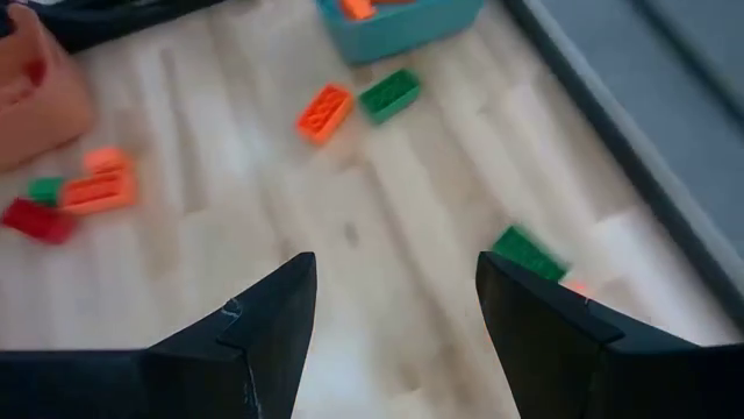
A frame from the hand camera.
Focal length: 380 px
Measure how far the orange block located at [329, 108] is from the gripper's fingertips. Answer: 32.9 cm.
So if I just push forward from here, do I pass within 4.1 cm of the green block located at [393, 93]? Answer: Yes.
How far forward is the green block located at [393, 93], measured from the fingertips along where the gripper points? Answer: 33.1 cm.
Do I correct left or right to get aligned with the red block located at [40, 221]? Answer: Left.
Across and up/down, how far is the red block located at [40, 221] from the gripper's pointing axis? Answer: Left by 34.8 cm and down by 9.3 cm.
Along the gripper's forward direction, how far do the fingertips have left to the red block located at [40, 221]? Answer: 25.5 cm.
